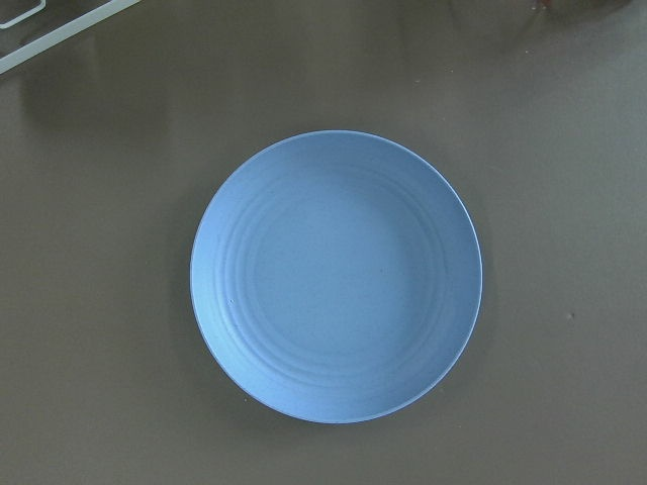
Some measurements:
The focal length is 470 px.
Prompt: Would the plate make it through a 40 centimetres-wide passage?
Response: yes

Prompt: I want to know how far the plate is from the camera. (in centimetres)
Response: Somewhere near 38.7 centimetres.

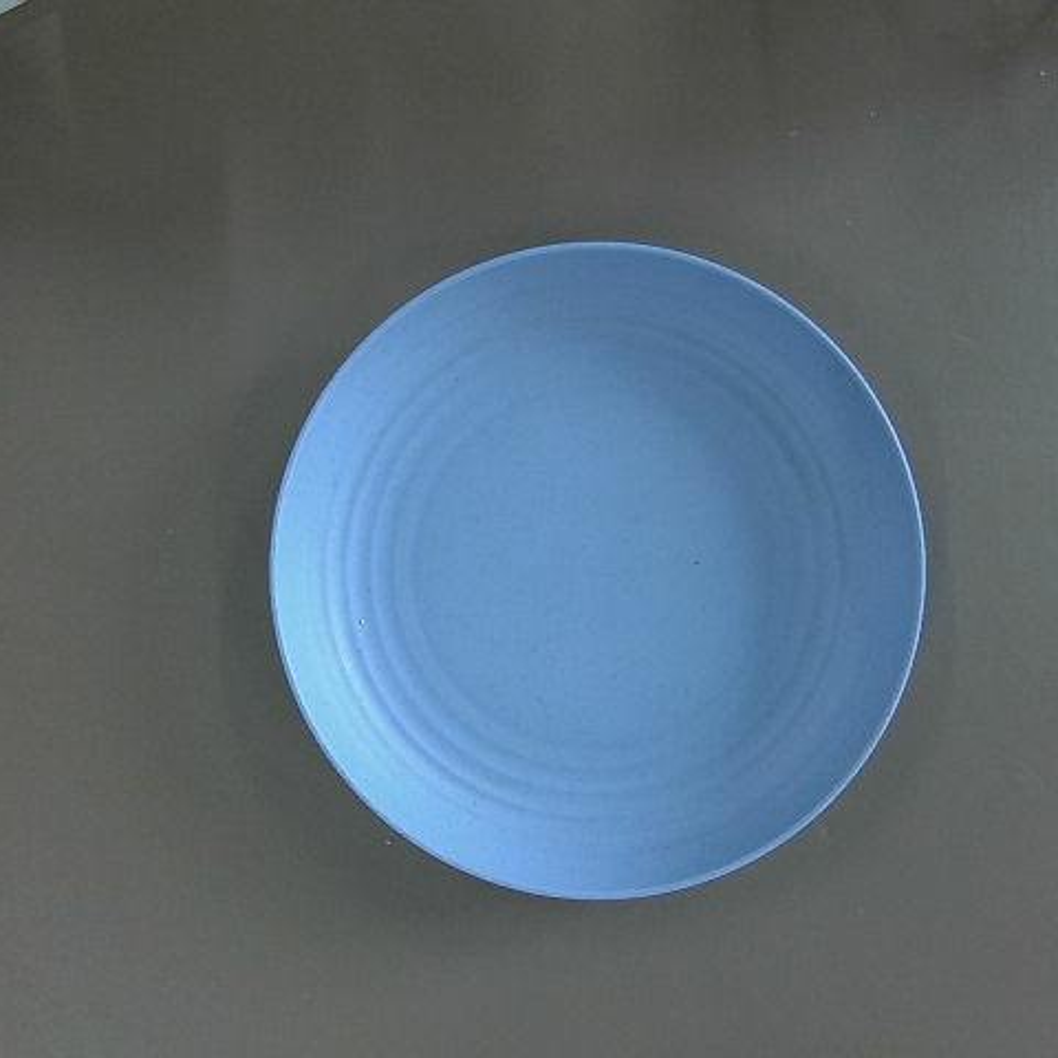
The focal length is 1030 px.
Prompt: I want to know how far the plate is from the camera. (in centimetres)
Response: Somewhere near 37.7 centimetres.

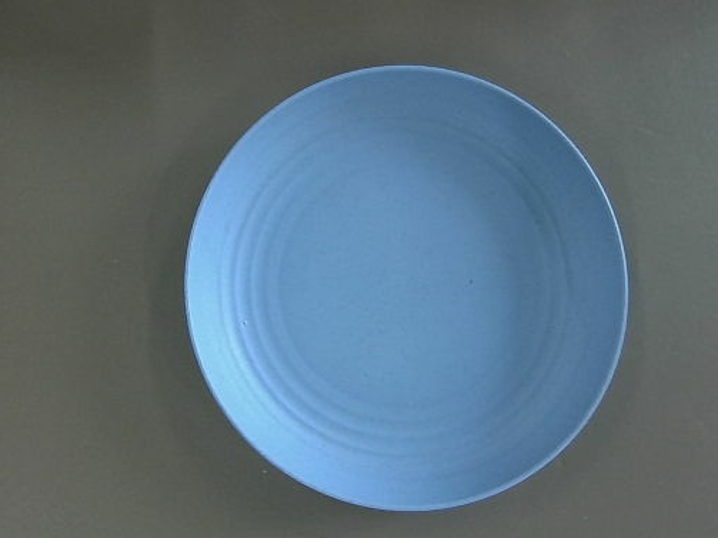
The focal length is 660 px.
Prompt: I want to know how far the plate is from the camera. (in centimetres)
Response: Somewhere near 36.2 centimetres.

